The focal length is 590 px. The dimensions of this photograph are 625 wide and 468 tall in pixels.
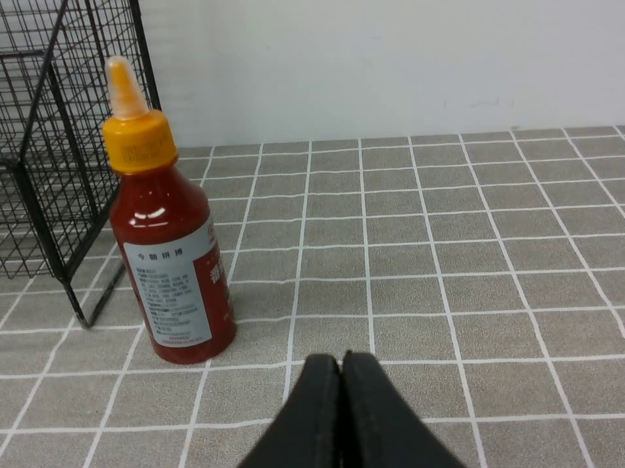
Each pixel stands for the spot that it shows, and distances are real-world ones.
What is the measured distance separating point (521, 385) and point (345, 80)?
343 mm

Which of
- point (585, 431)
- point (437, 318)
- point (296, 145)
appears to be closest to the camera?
point (585, 431)

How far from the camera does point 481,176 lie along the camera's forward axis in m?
0.510

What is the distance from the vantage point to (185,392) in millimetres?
335

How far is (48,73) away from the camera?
366 millimetres

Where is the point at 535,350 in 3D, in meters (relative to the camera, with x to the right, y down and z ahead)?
(0.129, 0.067, 0.339)

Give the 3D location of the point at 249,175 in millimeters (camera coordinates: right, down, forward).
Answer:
(-59, -55, 549)

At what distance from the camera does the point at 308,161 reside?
1.846 ft

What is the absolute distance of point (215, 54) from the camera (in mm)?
552

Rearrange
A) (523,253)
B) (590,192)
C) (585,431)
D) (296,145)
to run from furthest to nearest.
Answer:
(296,145) > (590,192) > (523,253) > (585,431)

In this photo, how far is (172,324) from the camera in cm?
33.6

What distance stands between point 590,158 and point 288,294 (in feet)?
1.006

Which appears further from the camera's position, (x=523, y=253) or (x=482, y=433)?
(x=523, y=253)

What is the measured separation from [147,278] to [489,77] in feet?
1.258

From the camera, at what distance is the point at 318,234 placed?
458 millimetres

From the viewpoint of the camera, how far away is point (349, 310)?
0.381 meters

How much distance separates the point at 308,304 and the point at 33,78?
0.384m

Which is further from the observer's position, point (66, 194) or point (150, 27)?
point (150, 27)

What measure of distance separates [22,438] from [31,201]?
5.02 inches

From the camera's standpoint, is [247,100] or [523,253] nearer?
[523,253]

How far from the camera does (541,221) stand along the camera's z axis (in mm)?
445

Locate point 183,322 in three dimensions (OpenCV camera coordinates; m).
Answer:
(-0.073, 0.050, 0.336)

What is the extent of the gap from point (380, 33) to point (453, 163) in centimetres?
13.4
